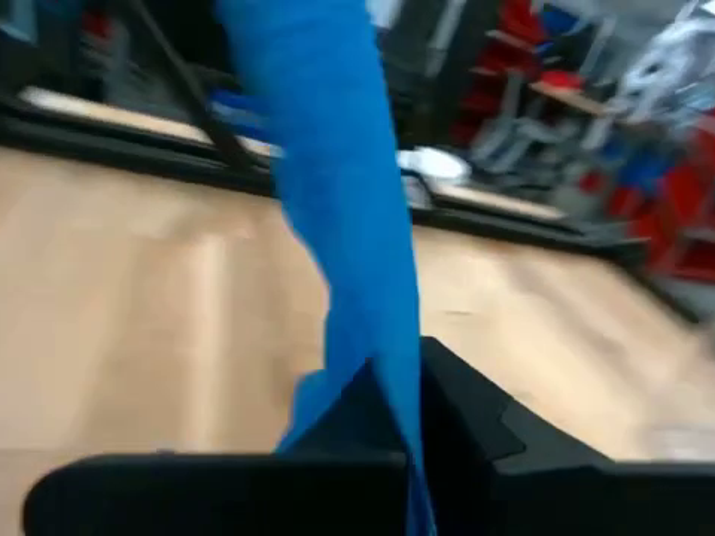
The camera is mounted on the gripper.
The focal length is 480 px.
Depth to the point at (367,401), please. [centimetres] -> 7 cm.
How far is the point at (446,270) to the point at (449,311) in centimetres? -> 8 cm.
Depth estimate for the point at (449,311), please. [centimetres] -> 40 cm.
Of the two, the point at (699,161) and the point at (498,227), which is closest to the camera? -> The point at (498,227).
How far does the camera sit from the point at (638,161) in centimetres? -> 295 cm.
